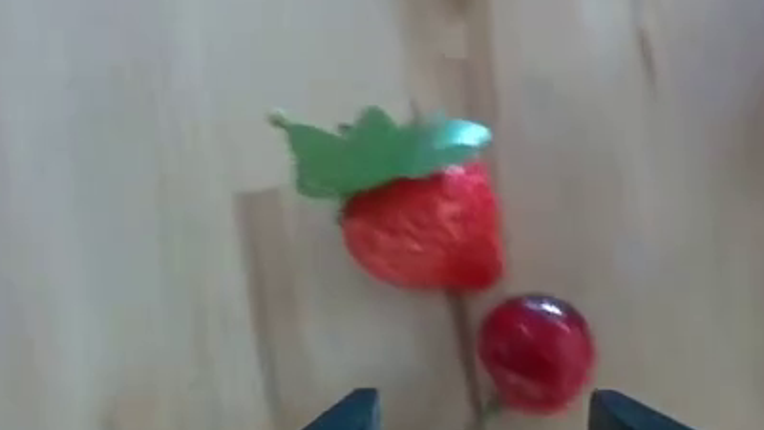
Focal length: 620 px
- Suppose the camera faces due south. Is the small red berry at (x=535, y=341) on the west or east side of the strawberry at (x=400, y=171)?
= west
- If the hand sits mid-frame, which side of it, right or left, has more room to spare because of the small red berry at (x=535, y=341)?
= left
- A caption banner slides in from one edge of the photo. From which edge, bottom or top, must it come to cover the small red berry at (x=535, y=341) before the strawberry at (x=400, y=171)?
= bottom
